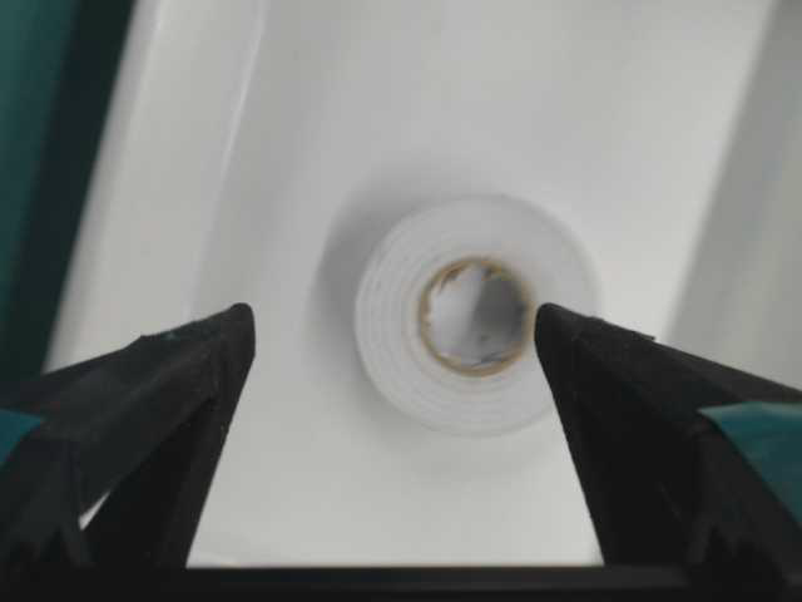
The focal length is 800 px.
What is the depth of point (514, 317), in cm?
25.0
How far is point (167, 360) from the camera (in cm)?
12.2
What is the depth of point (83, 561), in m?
0.09
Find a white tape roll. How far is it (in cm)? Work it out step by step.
Location: (458, 279)
Endpoints: (421, 420), (520, 202)
Size in pixels = sqrt((520 - 421)^2 + (420 - 202)^2) = 239 px
Real size ≈ 7.5 cm
Distance = focal length * real size / size in pixels = 800 * 7.5 / 239 = 25.1 cm
